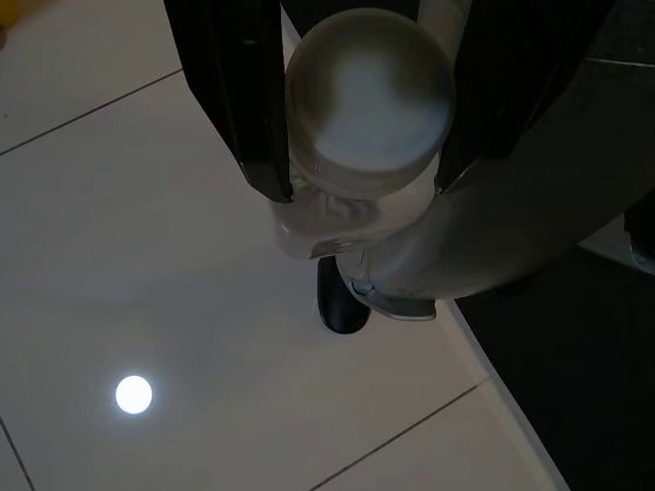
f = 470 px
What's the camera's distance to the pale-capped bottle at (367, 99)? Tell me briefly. 9.0 cm from the camera.
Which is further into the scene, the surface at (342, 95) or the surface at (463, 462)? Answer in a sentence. That would be the surface at (463, 462).
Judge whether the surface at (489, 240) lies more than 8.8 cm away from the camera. Yes
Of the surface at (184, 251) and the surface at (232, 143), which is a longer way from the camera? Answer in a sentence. The surface at (184, 251) sits farther back.
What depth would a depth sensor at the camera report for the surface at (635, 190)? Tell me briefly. 14.6 cm.
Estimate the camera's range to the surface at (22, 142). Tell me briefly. Somewhere near 61.5 cm.
